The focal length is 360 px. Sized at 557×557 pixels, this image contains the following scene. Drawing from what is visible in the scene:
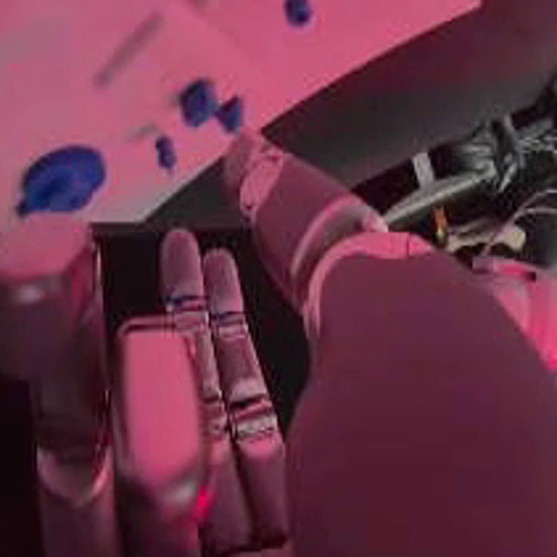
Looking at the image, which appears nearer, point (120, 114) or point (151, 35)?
point (151, 35)

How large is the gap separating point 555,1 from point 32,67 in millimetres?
412

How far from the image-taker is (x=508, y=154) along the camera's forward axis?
46.36 inches

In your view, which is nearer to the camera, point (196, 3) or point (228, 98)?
point (196, 3)

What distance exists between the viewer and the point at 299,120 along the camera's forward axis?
347mm

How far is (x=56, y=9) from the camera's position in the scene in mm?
126

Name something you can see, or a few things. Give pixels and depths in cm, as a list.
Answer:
- board (88, 25): 14.4 cm

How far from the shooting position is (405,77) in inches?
13.14

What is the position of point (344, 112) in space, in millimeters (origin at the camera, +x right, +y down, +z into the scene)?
(69, -146, 370)

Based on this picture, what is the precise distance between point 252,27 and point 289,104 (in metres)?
0.117

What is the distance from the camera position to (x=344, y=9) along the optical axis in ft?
0.659

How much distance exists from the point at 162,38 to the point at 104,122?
0.226 feet

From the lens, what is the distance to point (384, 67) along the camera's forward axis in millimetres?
301

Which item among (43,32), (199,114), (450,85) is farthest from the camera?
(450,85)

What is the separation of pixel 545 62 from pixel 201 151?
46.3cm

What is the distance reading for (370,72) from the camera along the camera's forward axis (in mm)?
303

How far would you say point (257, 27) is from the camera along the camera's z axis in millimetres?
193

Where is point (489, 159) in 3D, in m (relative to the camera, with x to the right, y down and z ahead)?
(0.936, -0.456, 1.404)
